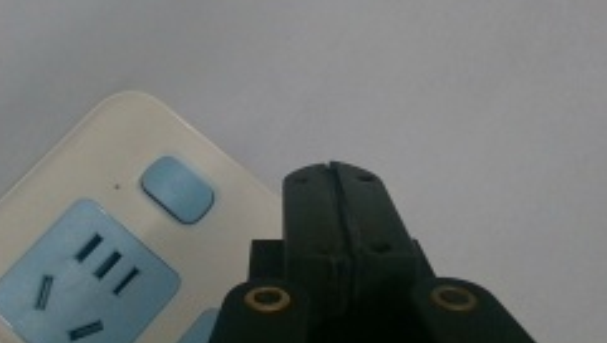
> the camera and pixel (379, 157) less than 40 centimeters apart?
yes
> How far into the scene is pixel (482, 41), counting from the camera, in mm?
197 millimeters
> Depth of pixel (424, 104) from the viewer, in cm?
18.7 centimeters
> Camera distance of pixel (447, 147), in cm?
18.4 centimeters
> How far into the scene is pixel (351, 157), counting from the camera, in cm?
17.9 centimeters
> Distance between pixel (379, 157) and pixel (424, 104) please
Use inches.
1.0 inches
